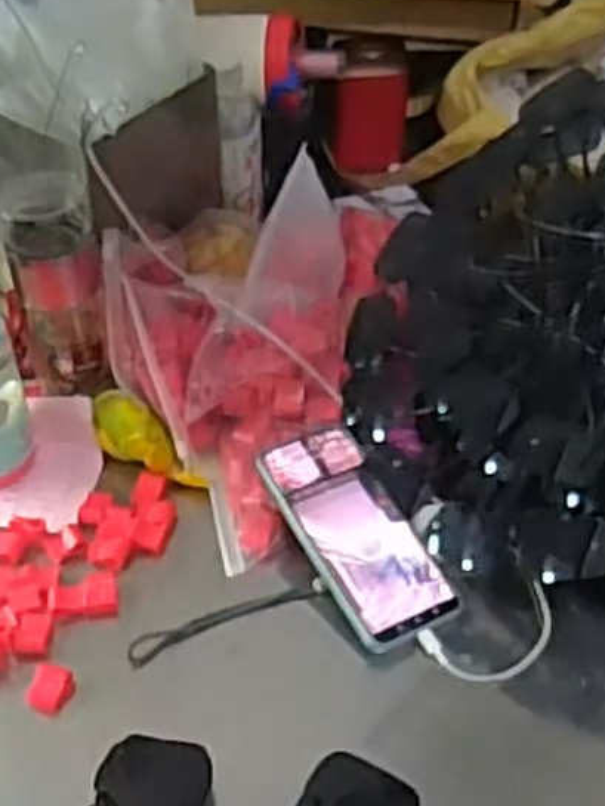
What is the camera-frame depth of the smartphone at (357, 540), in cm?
75.0
